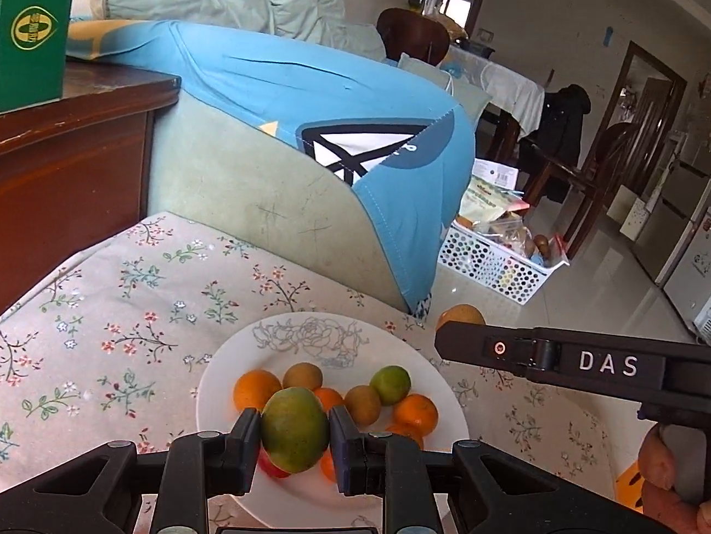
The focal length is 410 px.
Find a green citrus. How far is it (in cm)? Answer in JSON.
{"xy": [391, 384], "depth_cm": 29.5}
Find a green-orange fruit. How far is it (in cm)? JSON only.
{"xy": [295, 428], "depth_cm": 13.9}
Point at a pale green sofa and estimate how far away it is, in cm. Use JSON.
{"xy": [254, 202], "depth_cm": 40.5}
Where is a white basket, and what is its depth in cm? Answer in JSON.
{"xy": [495, 263], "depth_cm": 116.8}
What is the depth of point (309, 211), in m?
0.387
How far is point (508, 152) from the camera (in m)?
2.121
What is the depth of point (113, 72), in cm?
33.6
